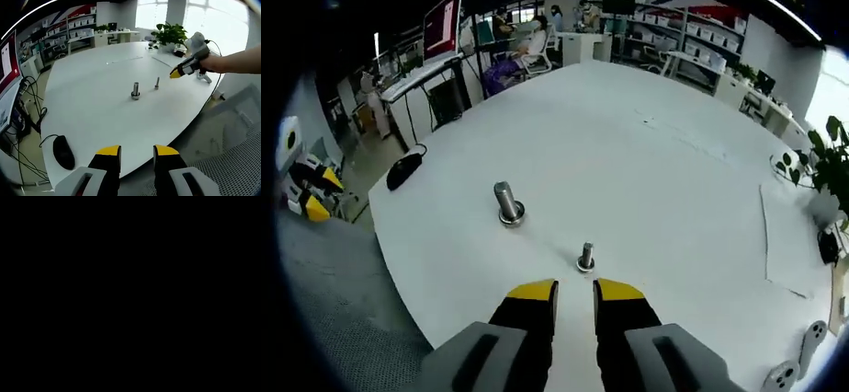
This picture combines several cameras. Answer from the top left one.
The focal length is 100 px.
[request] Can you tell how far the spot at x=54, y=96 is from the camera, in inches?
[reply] Close to 15.4 inches.
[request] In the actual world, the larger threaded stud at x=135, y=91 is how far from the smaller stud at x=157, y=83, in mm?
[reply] 122 millimeters
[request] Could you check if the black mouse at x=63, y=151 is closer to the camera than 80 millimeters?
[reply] no
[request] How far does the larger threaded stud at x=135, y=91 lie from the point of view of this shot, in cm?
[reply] I'd say 36.3 centimeters.
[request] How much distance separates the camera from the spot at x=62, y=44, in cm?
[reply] The camera is 347.1 centimeters from the spot at x=62, y=44.
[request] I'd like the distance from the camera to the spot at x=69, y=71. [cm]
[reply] About 58.4 centimeters.
